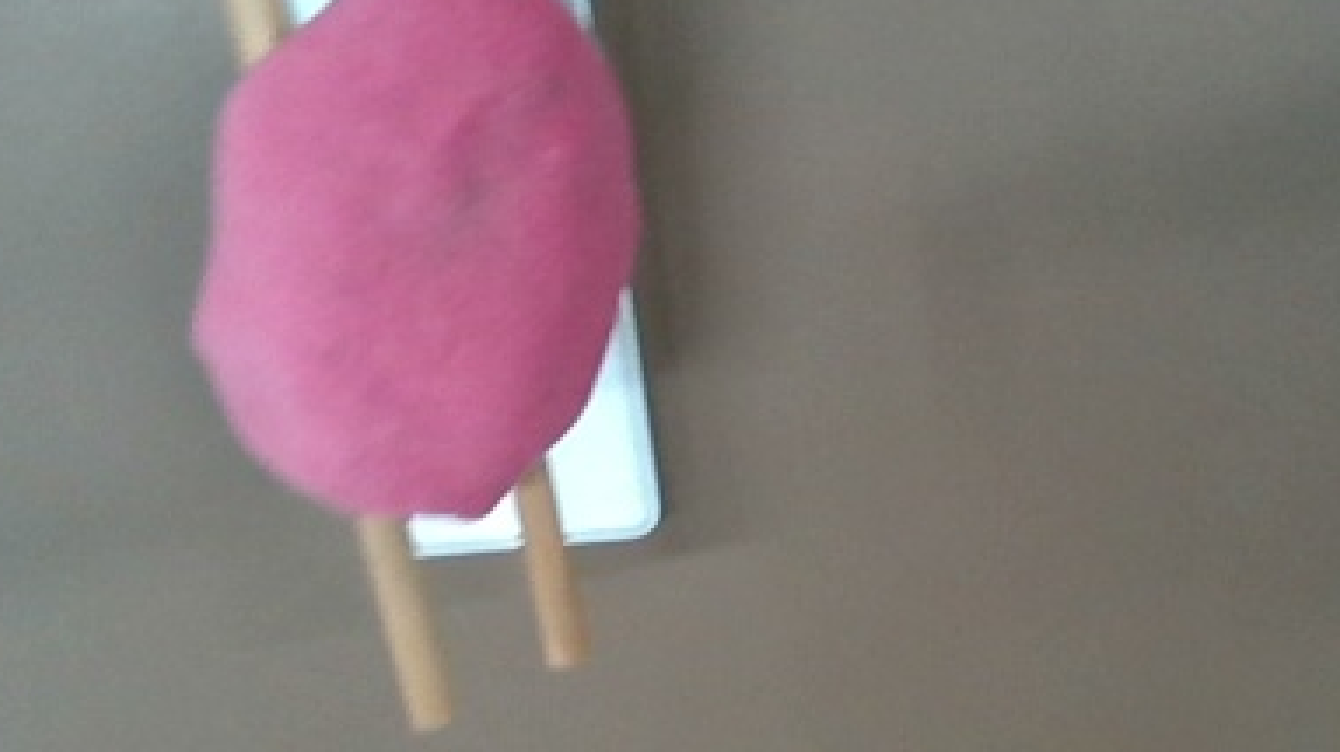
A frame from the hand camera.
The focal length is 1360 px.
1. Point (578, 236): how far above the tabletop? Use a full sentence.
Relative to the tabletop, the height of point (578, 236) is 0.103 m.
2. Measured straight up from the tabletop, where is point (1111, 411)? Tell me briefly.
Measured up from the tabletop, point (1111, 411) is at 0.000 m.
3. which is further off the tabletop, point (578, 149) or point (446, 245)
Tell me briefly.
The one that's higher is point (446, 245).
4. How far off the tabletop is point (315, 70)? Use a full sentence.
Relative to the tabletop, the height of point (315, 70) is 0.132 m.
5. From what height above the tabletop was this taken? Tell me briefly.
The lens's height over the tabletop is 0.489 m.
